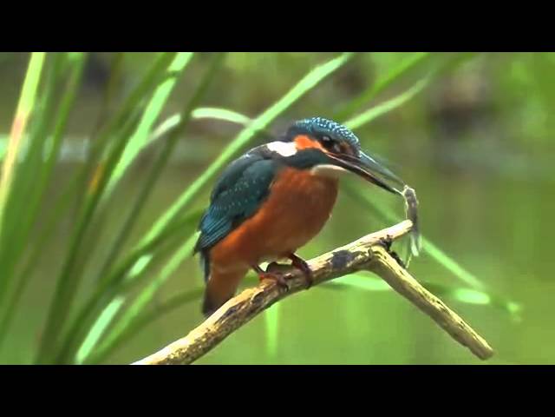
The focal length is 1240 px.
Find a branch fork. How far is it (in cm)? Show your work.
Position in the image: (323, 272)
Edges: (133, 363), (417, 282)
Size in the image = √((417 − 133)² + (363 − 282)²) = 295 px
True size ≈ 17.5 cm
Distance from the camera = focal length × true size ÷ size in the image = 1240 × 17.5 ÷ 295 = 73.6 cm
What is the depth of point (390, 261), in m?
0.736
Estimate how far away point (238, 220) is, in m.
0.761
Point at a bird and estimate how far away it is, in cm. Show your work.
Position in the image: (278, 202)
Edges: (202, 301), (353, 133)
Size in the image = √((353 − 202)² + (301 − 133)²) = 226 px
True size ≈ 13.5 cm
Distance from the camera = focal length × true size ÷ size in the image = 1240 × 13.5 ÷ 226 = 74.1 cm
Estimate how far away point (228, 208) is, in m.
0.768
